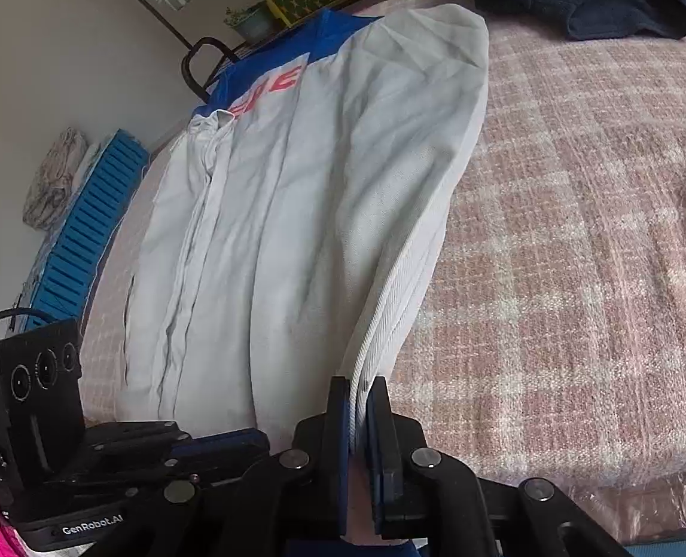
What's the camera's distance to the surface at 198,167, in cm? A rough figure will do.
45
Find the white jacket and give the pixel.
322,186
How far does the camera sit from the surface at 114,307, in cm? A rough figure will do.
53
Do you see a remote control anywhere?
No.
